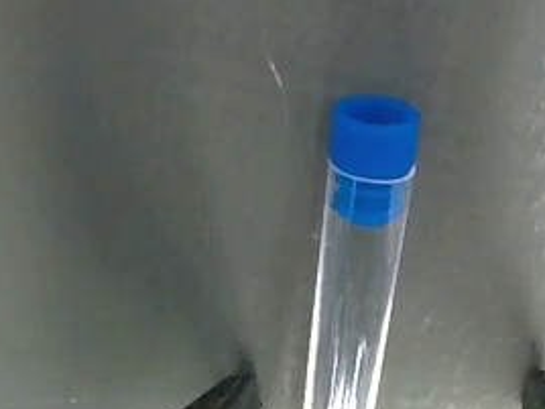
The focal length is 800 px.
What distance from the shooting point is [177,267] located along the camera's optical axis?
0.455 feet

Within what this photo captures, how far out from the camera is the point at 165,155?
0.129m

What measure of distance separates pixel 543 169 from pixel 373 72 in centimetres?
3.1

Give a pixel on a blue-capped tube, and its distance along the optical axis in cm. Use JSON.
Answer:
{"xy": [356, 291], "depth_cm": 12.9}

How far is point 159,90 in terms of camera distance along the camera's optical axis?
0.125 metres

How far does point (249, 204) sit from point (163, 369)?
3.9 cm

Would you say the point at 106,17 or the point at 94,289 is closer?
the point at 106,17

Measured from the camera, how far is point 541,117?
11.9 centimetres

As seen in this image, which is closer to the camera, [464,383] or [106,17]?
[106,17]

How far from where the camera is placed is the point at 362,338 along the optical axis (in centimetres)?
13.5

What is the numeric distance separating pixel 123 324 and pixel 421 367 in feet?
0.179

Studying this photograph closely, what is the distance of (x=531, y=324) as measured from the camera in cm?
13.6

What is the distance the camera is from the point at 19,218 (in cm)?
13.8

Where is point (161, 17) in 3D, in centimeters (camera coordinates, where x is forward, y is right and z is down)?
(12.0, -1.5, -2.6)

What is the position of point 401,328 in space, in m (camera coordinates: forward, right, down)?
(0.139, 0.023, 0.022)

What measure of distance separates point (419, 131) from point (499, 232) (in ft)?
0.074

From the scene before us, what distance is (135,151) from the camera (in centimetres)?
13.0
